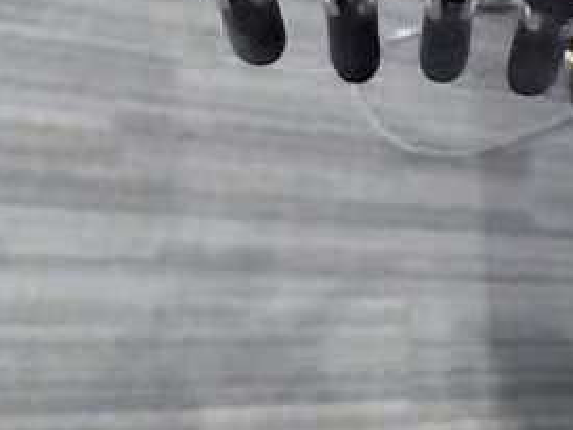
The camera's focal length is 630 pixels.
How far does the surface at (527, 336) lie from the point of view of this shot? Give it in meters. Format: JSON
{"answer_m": 0.660}
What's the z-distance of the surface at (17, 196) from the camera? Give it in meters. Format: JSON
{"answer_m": 0.609}
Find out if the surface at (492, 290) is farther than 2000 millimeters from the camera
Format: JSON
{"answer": false}
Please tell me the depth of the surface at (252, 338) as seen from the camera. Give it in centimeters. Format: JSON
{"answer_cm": 60.9}
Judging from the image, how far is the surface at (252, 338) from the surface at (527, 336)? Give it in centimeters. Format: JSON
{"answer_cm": 29.5}
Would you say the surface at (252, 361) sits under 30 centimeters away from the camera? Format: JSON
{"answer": false}
